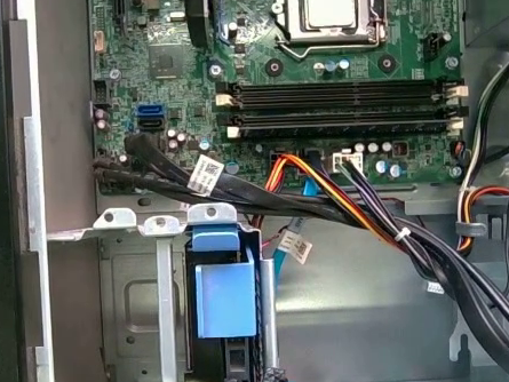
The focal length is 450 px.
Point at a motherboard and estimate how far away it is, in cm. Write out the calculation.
Pixel: (241, 53)
Edges: (93, 64), (460, 64)
Span in pixels = 460 - 93 = 367 px
Physical span ≈ 24.4 cm
Distance = focal length · physical span / span in pixels = 450 · 24.4 / 367 = 29.9 cm
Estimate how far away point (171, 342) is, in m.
0.164
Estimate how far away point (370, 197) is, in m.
0.253
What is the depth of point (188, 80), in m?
0.298
